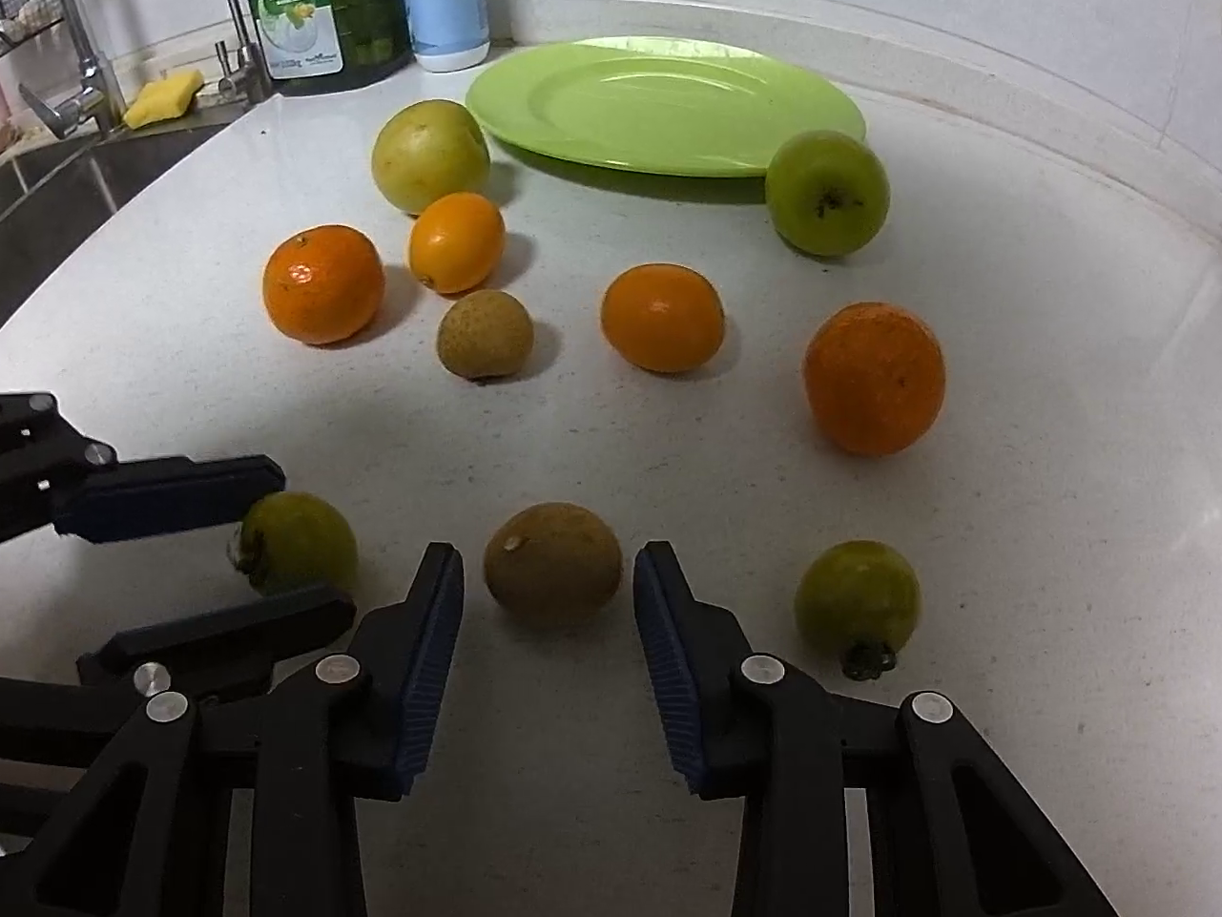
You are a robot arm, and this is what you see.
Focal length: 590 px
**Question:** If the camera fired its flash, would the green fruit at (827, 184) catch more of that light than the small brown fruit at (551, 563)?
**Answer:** no

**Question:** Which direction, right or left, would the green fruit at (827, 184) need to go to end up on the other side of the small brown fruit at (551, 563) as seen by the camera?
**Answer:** left

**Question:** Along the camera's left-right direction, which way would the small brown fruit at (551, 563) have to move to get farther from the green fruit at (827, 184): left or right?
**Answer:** left

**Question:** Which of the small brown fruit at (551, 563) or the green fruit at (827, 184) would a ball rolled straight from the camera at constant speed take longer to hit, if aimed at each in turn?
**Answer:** the green fruit

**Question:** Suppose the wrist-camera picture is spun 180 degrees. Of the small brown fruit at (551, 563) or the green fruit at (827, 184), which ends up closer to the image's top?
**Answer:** the small brown fruit

